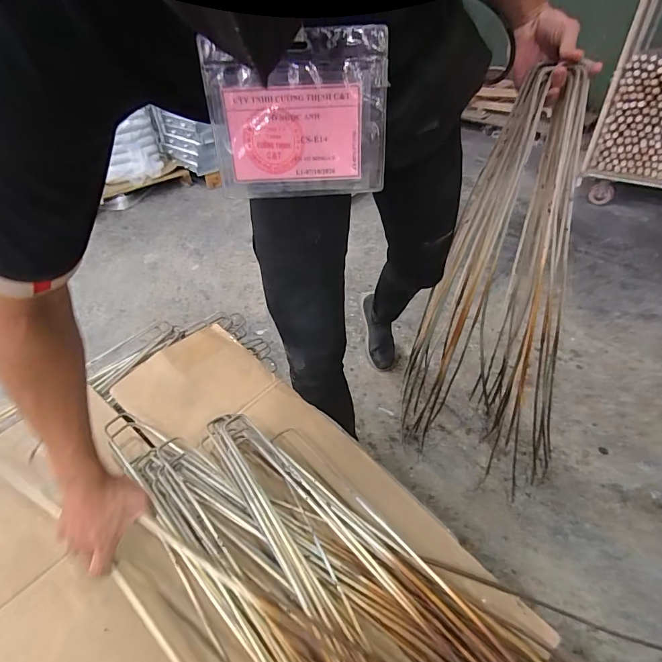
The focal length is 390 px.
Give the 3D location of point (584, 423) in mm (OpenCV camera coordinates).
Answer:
(749, 275, 1159)

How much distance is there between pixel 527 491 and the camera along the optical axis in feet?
3.39

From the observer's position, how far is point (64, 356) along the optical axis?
41.8 centimetres

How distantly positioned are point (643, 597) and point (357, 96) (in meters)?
1.12

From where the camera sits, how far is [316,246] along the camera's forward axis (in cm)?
62.3

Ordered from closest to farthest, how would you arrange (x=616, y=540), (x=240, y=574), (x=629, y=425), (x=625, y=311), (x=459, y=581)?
(x=240, y=574)
(x=459, y=581)
(x=616, y=540)
(x=629, y=425)
(x=625, y=311)

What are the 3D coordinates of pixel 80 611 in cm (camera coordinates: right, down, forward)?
(-33.9, 38.0, 53.2)

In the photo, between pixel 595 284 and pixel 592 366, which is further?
pixel 595 284

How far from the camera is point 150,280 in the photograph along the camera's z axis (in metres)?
1.92

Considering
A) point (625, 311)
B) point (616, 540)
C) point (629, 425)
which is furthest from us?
point (625, 311)

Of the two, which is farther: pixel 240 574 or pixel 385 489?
pixel 385 489

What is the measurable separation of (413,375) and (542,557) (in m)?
0.54

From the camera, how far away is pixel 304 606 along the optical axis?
1.866ft

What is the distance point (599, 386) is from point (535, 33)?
1.14 metres

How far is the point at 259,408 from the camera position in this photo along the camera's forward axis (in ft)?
2.55

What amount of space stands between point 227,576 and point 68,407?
33.4 cm

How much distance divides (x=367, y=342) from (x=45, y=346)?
1.07m

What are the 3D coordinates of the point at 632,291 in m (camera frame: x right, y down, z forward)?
(1.298, -0.169, 1.690)

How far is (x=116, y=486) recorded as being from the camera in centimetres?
51.8

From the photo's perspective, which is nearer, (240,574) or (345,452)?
(240,574)

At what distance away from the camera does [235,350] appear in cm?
83.5

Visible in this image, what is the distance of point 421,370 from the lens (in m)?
1.19

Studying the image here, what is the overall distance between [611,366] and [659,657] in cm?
87.6
